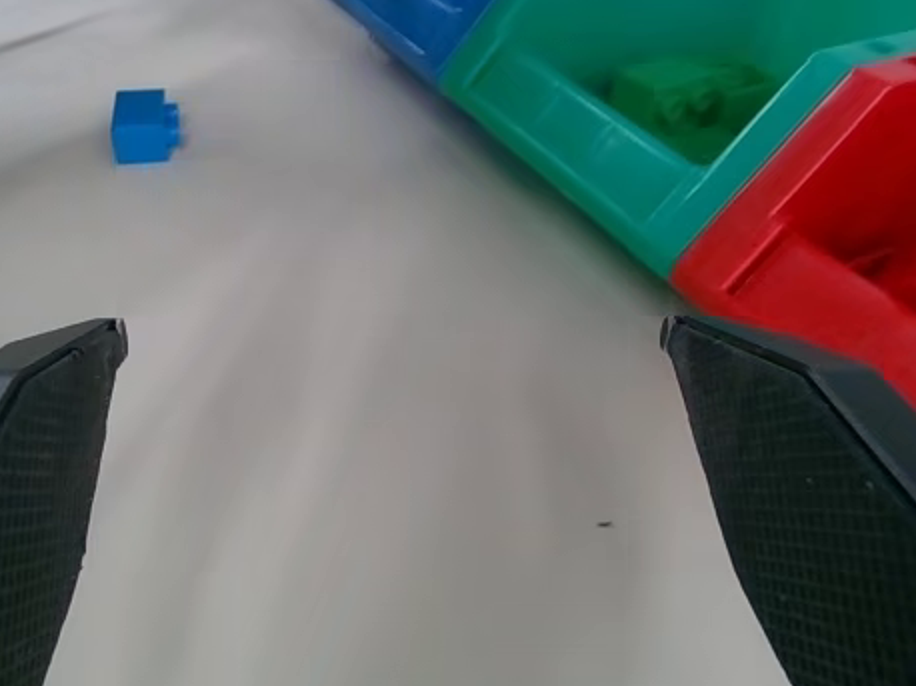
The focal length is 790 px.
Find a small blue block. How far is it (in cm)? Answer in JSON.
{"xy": [147, 123], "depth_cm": 28.3}
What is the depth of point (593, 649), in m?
0.15
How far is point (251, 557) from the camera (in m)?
0.17
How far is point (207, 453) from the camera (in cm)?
18.8
